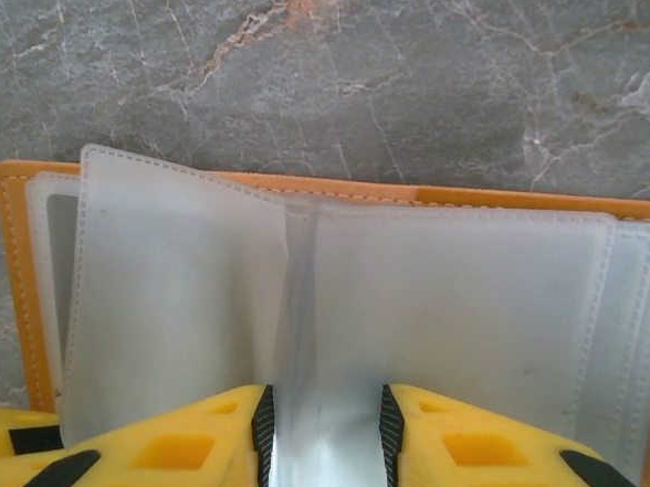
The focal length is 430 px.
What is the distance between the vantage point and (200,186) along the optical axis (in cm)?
9.0

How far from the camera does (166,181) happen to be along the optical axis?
0.092 meters

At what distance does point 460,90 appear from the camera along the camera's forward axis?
0.082 metres

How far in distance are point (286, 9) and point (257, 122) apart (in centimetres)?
2.3

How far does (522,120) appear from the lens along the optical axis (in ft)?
0.264

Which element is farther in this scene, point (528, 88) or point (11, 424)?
point (11, 424)

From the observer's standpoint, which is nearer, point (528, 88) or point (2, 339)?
point (528, 88)

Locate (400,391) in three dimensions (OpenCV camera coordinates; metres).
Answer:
(0.015, 0.029, 0.084)

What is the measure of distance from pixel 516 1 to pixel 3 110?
0.123 m

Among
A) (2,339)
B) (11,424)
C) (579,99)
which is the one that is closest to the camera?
(579,99)

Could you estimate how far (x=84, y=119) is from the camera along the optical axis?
10.5cm

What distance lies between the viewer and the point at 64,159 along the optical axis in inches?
4.28

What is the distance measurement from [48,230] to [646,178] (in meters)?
0.128

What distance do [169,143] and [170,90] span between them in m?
0.012

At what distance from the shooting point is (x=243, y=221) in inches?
3.49

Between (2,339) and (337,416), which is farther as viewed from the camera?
(2,339)

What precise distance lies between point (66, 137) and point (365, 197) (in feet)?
0.254

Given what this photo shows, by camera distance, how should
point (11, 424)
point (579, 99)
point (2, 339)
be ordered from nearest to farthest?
point (579, 99) → point (11, 424) → point (2, 339)

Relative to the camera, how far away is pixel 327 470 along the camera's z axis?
0.095 metres

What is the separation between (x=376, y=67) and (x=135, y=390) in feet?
0.302

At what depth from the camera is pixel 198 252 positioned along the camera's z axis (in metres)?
0.093

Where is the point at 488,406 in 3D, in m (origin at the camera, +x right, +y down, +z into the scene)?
(0.032, 0.032, 0.085)

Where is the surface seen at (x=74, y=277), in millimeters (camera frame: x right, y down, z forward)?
(-60, 8, 103)
